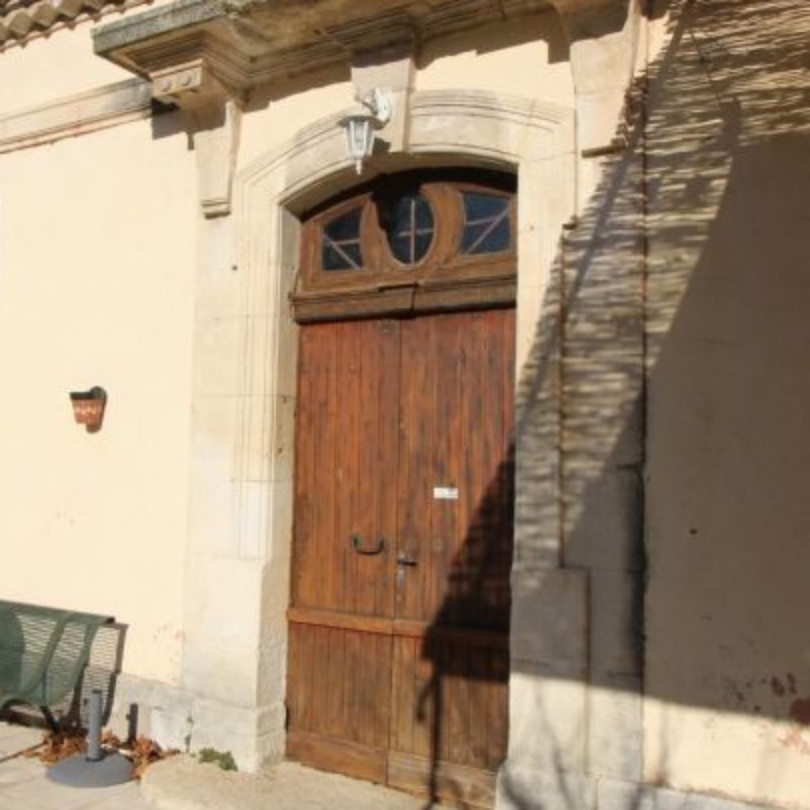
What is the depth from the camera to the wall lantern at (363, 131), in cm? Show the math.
Edges: (384, 90), (348, 160)
Real size across the line of sight ≈ 33.9 cm
Size in pixels = √((384 − 348)² + (160 − 90)²) = 79 px
Focal length ≈ 960 px
Distance from the camera = focal length × real size / size in pixels = 960 × 33.9 / 79 = 411.9 cm
